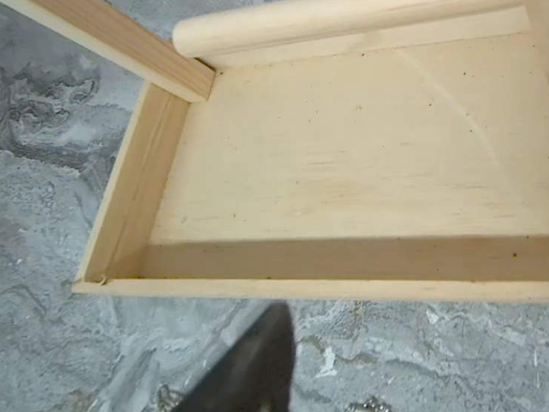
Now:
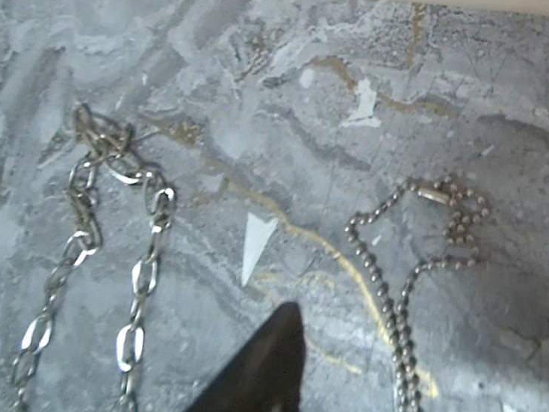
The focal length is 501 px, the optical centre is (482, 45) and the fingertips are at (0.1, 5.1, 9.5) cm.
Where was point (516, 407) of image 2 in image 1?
out of view
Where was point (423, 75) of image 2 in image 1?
[359, 341]
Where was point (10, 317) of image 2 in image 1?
out of view
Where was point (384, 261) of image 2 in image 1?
out of view
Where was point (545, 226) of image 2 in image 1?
out of view
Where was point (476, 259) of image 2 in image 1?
out of view
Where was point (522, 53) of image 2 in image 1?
[406, 322]
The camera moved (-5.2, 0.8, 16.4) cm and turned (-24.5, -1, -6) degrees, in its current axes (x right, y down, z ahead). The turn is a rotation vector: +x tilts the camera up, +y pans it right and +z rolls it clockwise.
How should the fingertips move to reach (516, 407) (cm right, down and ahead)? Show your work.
In image 1: out of view, so can't triangulate
Depth ~ 12.1 cm
Right of the camera ~ 0.8 cm
Down from the camera ~ 8.2 cm
From the fingertips = (right, down, depth) - fingertips = (0.8, 8.2, 12.1) - (0.1, 5.1, 9.5) = (0.7, 3.1, 2.6) cm
Is that point where the fingertips would close? no
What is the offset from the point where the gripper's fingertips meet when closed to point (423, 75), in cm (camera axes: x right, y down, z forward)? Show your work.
In image 1: (359, 341)
Lens distortion: small
Without the rotation = (359, 341) rotated by (24.5, 1, 6) degrees = (368, 87)
Shift in x = 368 - 423 = -55 px
Pixels from centre = 368 - 482 = -114 px
Depth = (focal length * move right - pixels from centre * move ahead) / shift = (501 * (-5.2) - (-114) * 16.4) / (-55) = (-2605.2 - (-1869.6)) / (-55) = -735.6 / (-55) = 13.4 cm
Right of the camera = (x - centre x) * depth / focal length = (423 - 482) * 13.4 / 501 = -1.6 cm
Down from the camera = (y - centre y) * depth / focal length = (75 - 45) * 13.4 / 501 = 0.8 cm
From the fingertips = (right, down, depth) - fingertips = (-1.6, 0.8, 13.4) - (0.1, 5.1, 9.5) = (-1.7, -4.3, 3.9) cm
Is that point where the fingertips would close? no
